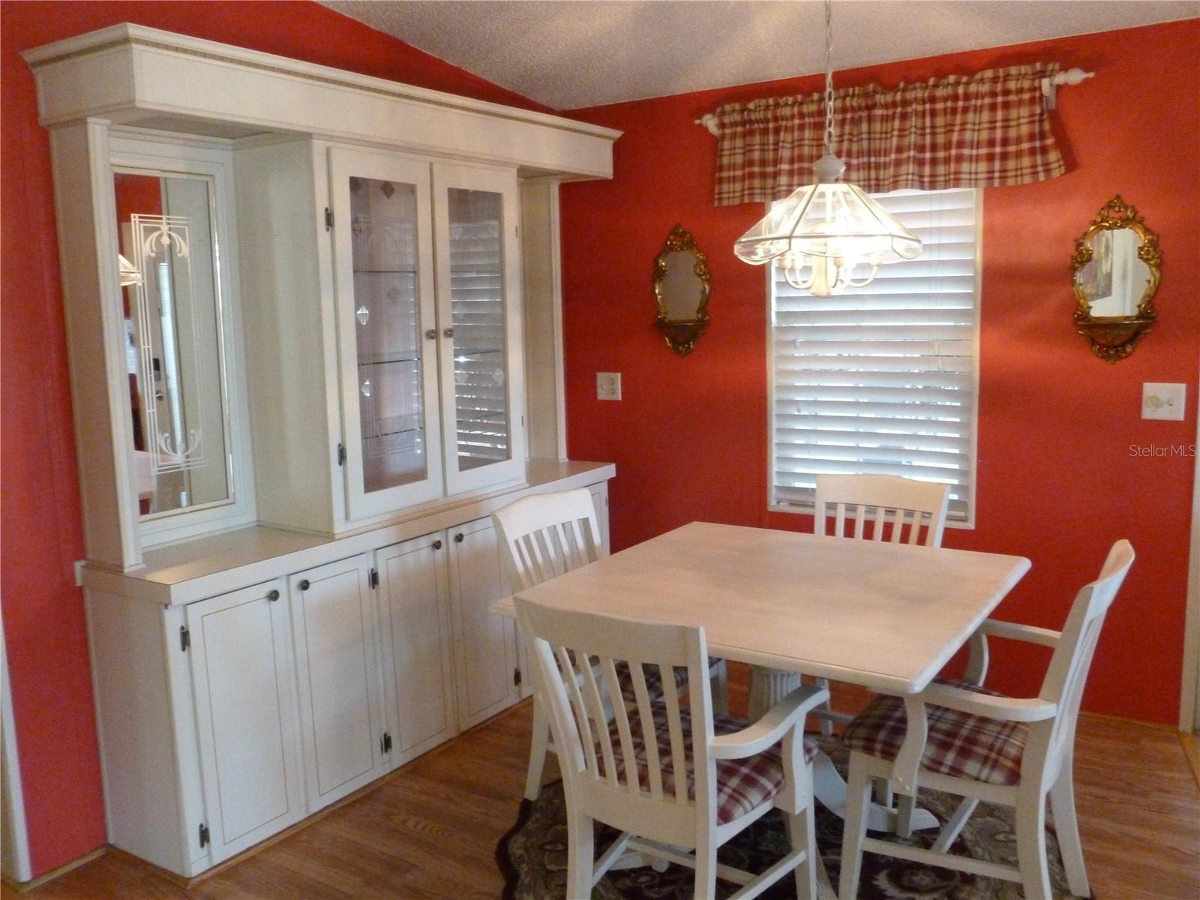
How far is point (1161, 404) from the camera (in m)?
3.16
